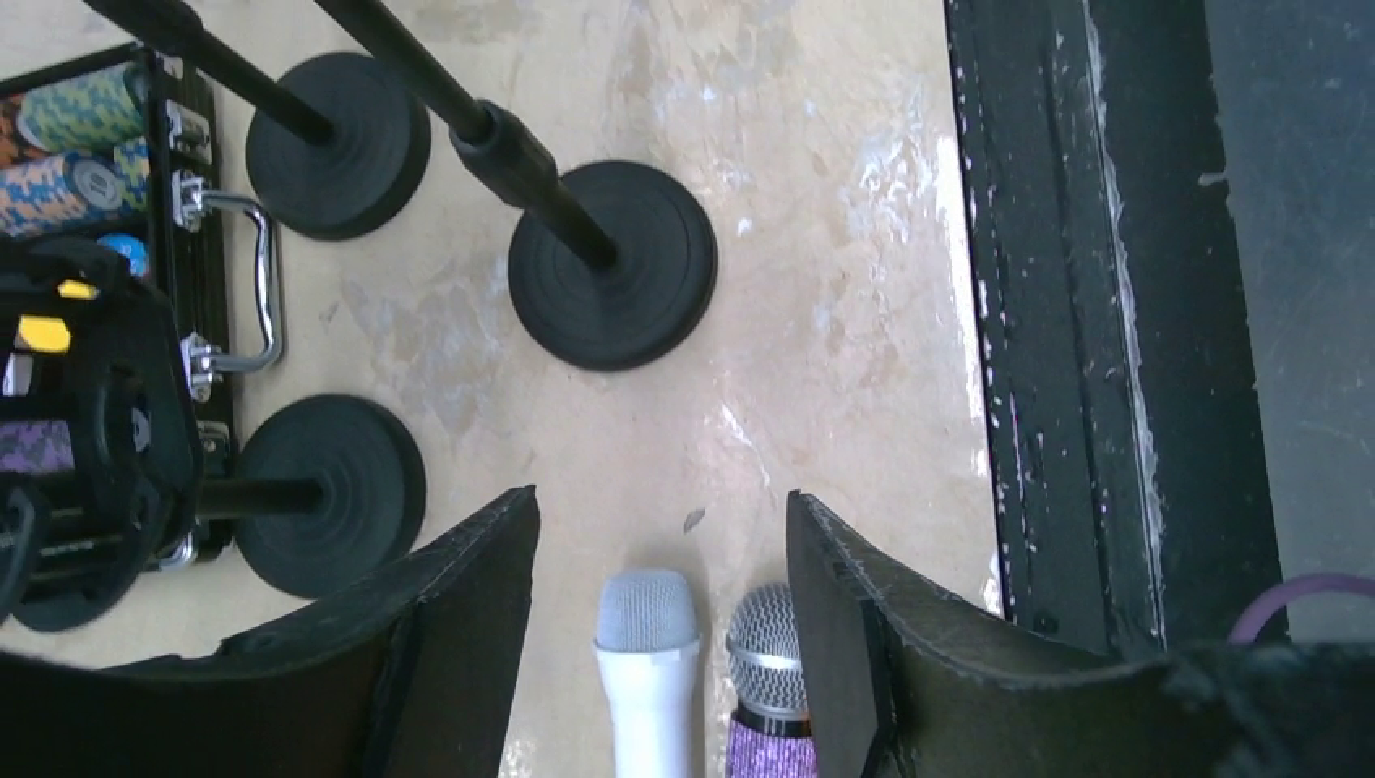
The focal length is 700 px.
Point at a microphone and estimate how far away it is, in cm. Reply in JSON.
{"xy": [646, 644], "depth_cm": 29.4}
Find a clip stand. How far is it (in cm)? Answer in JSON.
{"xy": [336, 153], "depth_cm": 38.5}
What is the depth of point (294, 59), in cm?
41.8
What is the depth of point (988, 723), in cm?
5.1
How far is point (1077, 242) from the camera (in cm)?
32.4
